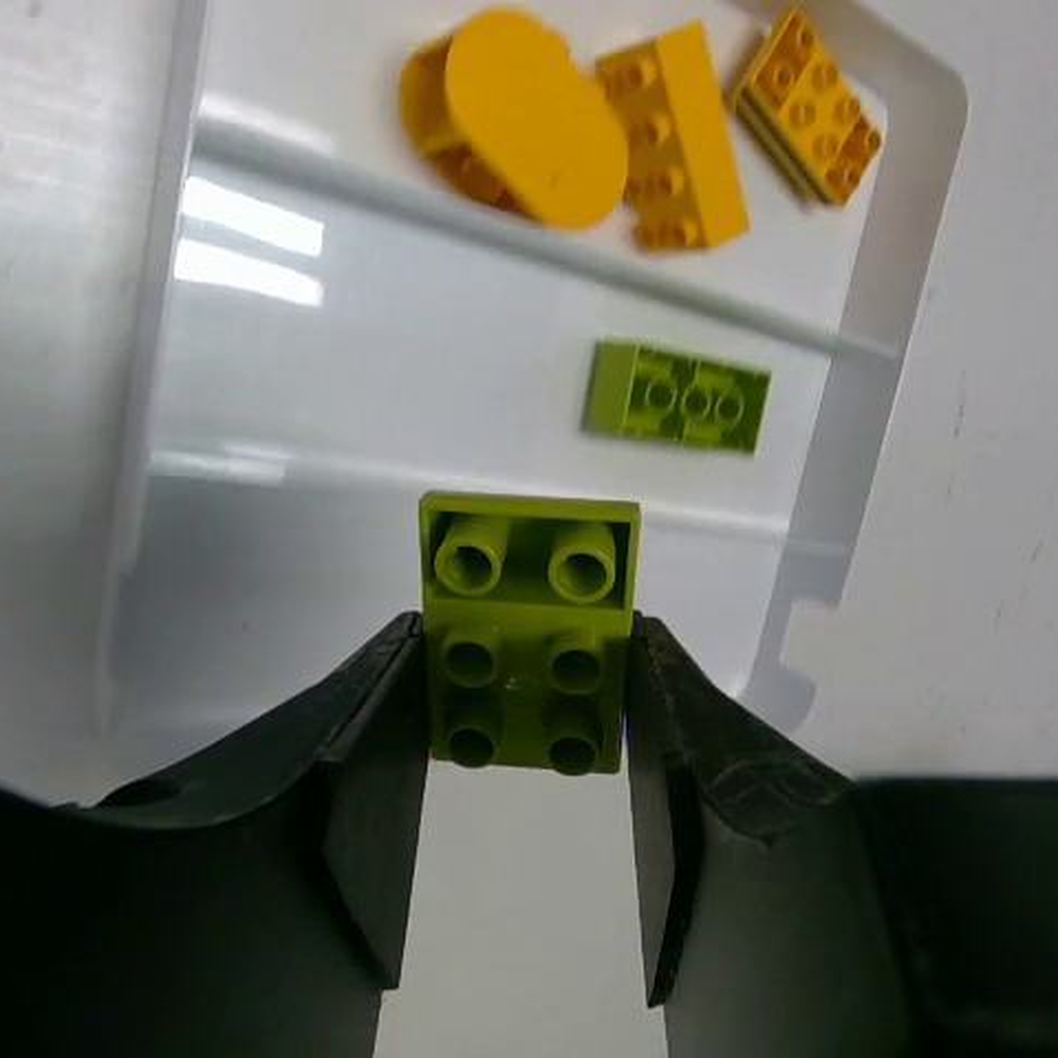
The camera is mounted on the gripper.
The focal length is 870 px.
Keeping the white tray located at (314, 419) where it is, which way must the lime brick located at (530, 578) be moved to reach it, right or left?
=> Left.
Can you tell me if the lime brick located at (530, 578) is too wide for a gripper that opens to 70 millimetres? Reply YES or NO.
=> NO.
Which is it for the lime brick located at (530, 578) to reach the white tray located at (314, 419): farther from the camera, or closer to it?
=> Farther.
The lime brick located at (530, 578) won't move. To reach it, does the white tray located at (314, 419) go up or down in the image?
=> Down.
